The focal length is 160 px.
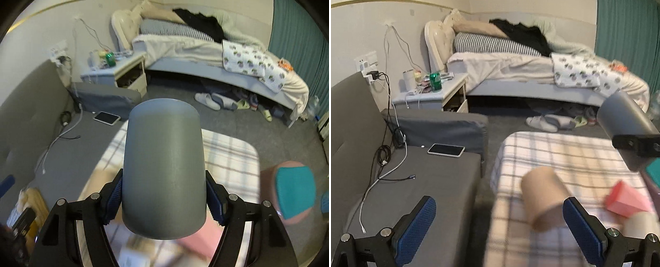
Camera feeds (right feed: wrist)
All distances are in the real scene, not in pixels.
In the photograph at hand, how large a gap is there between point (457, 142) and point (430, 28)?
105.2cm

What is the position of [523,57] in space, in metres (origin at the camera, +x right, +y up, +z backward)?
(0.232, 0.645, -1.249)

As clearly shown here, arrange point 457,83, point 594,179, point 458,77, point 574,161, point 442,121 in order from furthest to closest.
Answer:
point 458,77 → point 457,83 → point 442,121 → point 574,161 → point 594,179

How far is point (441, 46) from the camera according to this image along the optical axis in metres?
1.22

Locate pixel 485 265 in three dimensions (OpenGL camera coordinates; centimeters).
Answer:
(-1.6, -20.3, -19.1)

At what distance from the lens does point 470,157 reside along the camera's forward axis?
2.255 feet

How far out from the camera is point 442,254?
35.6 cm

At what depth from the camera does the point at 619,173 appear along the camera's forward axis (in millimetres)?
330

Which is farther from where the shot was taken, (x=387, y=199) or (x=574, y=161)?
(x=387, y=199)

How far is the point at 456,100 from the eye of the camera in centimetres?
125.4

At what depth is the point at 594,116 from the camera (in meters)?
1.44

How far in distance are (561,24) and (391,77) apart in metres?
2.52

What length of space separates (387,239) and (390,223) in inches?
21.13

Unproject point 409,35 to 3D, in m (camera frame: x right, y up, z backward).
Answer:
(-0.637, 0.752, -0.935)

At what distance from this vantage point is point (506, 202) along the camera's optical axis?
0.29m

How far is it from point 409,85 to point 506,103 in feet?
3.62

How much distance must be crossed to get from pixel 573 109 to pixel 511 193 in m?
1.51

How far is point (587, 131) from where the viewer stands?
4.485 ft

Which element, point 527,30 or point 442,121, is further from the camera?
point 527,30

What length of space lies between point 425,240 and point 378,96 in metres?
0.82

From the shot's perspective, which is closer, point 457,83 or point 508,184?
point 508,184

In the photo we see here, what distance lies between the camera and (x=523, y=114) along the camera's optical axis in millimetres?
1593

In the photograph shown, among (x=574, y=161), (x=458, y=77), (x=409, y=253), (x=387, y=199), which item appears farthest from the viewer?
(x=458, y=77)
